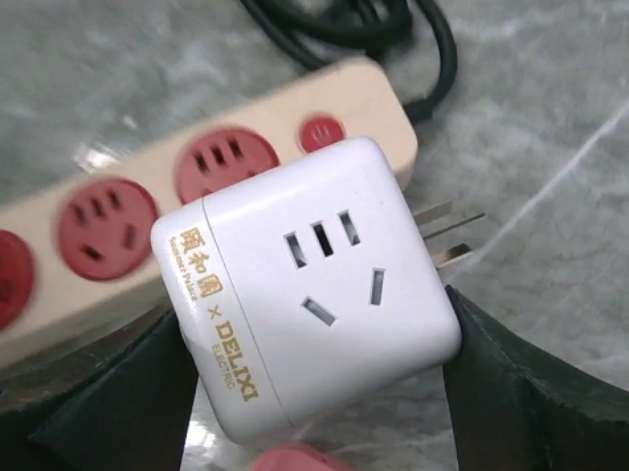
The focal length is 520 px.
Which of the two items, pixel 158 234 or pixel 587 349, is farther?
pixel 587 349

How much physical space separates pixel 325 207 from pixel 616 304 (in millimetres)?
141

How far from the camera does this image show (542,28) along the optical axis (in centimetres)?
21.8

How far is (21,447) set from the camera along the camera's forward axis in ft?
0.217

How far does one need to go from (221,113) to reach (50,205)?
7.5 cm

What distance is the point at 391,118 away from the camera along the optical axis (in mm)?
183

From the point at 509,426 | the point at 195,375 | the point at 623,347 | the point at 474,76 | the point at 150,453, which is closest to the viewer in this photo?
the point at 509,426

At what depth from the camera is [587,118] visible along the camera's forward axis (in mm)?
209

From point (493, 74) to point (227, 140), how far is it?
0.116 m

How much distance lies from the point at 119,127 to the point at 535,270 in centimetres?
17.8

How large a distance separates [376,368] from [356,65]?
118 millimetres

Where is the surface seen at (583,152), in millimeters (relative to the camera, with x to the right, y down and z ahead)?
(109, -34, 206)

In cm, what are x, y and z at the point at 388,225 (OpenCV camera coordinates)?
(1.6, -0.2, 11.4)

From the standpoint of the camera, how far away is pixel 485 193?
20.5cm

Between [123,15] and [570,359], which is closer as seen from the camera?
[570,359]

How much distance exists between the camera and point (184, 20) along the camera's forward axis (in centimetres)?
23.0

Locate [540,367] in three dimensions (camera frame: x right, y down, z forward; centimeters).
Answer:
(3.9, 2.3, 8.8)

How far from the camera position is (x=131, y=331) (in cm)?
11.3

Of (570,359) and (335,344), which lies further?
(570,359)

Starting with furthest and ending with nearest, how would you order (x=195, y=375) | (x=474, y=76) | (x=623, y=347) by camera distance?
(x=474, y=76) → (x=623, y=347) → (x=195, y=375)

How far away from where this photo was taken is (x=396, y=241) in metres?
0.113

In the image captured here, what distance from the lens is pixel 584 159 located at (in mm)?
205

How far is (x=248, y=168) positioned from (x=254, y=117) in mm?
20
